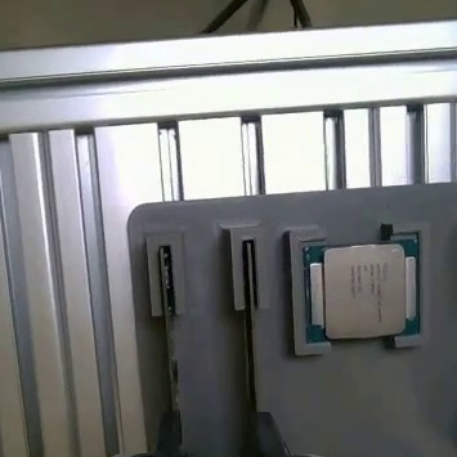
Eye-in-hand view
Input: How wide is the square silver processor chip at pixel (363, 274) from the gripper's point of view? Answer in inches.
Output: About 1.4 inches.
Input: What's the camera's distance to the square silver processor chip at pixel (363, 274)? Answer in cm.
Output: About 22.9 centimeters.
